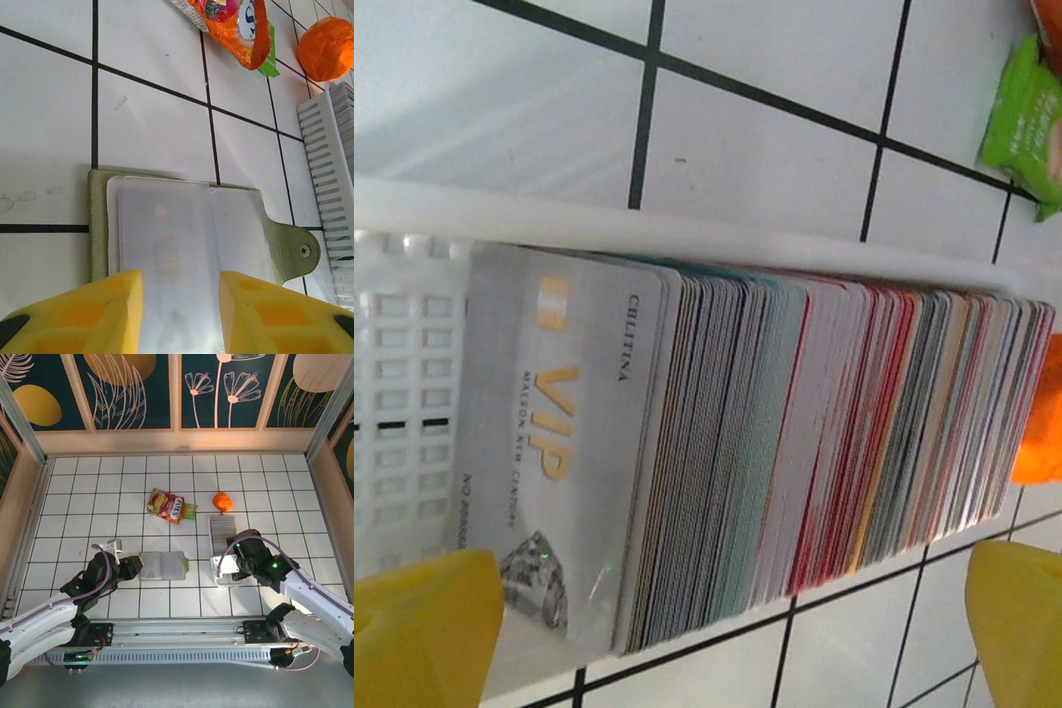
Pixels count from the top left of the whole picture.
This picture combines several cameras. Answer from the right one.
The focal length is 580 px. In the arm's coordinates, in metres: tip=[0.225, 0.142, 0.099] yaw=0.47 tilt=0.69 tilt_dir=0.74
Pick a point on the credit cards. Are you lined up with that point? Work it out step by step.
Credit cards: pixel (835, 428)
Spot straight below the gripper: (625, 495)
Gap right in the image ≈ 0.059 m
Gap up in the image ≈ 0.000 m
Image right, in the arm's axes = (cos(yaw), sin(yaw)) = (cos(0.47), sin(0.47)) = (0.892, 0.453)
Image up, in the arm's axes = (-sin(yaw), cos(yaw)) = (-0.453, 0.892)
Move = gap right * image right + gap up * image up = 0.059 * (0.892, 0.453) + 0.000 * (-0.453, 0.892) = (0.053, 0.027) m
Goal = tip + move = (0.225, 0.142) + (0.053, 0.027) = (0.278, 0.169) m
Length of the move = sqrt(0.053^2 + 0.027^2) = 0.059 m
Lined up (within 0.02 m)? 0.059 >= 0.02, so no
